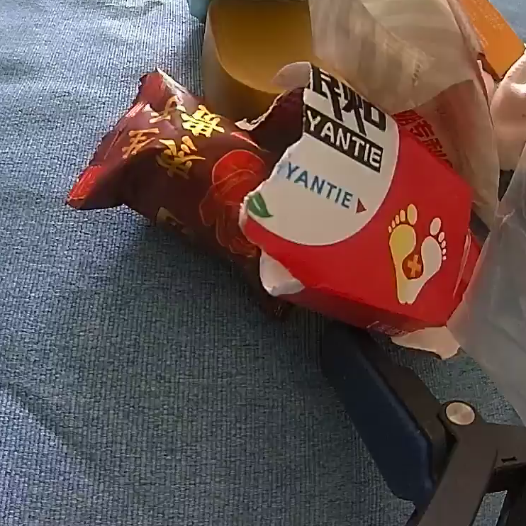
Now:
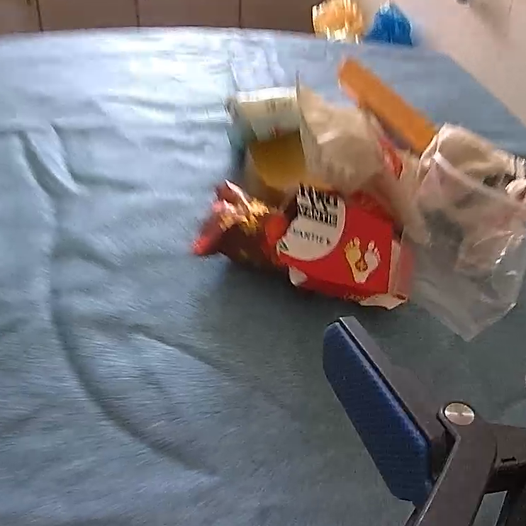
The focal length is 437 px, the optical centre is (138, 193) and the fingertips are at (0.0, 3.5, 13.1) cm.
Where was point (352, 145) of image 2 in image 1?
[424, 13]
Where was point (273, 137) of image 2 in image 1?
out of view
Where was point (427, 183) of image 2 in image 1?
out of view
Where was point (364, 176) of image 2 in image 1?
[445, 76]
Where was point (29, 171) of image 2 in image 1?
out of view
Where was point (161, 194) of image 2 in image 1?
[60, 84]
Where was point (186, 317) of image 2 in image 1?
[37, 329]
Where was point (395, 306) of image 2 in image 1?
[452, 355]
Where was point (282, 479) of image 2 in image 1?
out of view
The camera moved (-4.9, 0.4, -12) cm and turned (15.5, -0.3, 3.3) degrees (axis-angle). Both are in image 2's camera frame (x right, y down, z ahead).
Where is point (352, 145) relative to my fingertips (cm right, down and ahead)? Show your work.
Match in image 1: (424, 13)
Lens distortion: significant, but it mostly cancels in the depth
Corrected for the turn = (424, 13) rotated by (-15.5, 0.3, -3.3) degrees = (399, 125)
Shift in x = 399 - 352 = 47 px
Pixels from centre = 399 - 138 = 261 px
Depth = (focal length * move right - pixels from centre * move ahead) / shift = (437 * (-4.9) - 261 * (-12)) / 47 = (-2141.3 - (-3132)) / 47 = 990.7 / 47 = 21.1 cm
Right of the camera ~ 11.4 cm
Down from the camera ~ -2.5 cm
From the fingertips = (right, down, depth) - fingertips = (11.4, -2.5, 21.1) - (0.0, 3.5, 13.1) = (11.4, -6.0, 8.0) cm
Between the fingers? no
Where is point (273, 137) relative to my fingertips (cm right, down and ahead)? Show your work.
Match in image 1: out of view, so can't triangulate
Estimated depth ~ 28.7 cm
Right of the camera ~ 9.2 cm
Down from the camera ~ -3.8 cm
From the fingertips = (right, down, depth) - fingertips = (9.2, -3.8, 28.7) - (0.0, 3.5, 13.1) = (9.2, -7.3, 15.6) cm
Between the fingers? no
